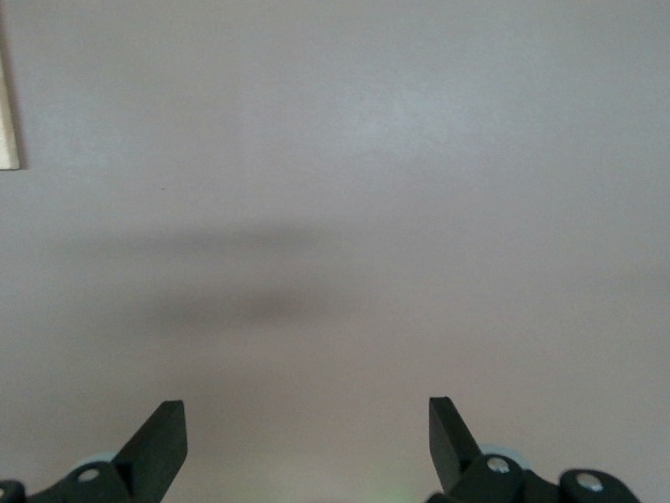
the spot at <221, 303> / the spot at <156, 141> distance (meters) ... 0.230
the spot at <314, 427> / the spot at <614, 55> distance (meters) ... 0.641
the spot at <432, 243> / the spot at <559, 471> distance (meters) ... 0.413
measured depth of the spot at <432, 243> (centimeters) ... 55.9
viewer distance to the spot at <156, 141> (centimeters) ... 53.4
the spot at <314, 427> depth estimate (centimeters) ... 61.3
